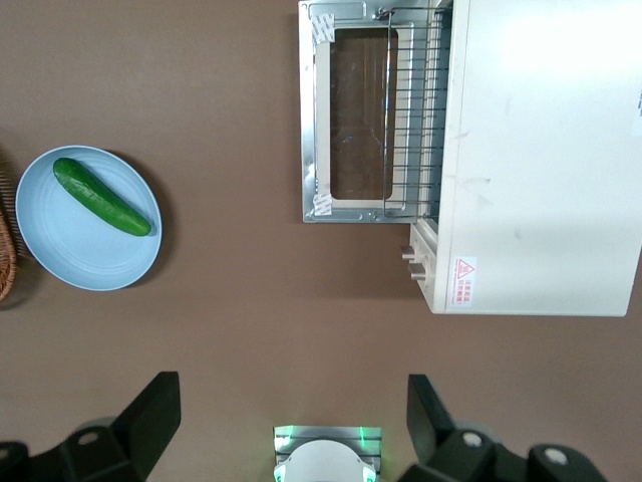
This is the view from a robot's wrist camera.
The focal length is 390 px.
If the image were cropped to keep only x < width / 2, would the light blue plate seen at (94, 256) be cut out?
no

Looking at a transparency of this image from its reverse side, is the green cucumber to the left or right?
right

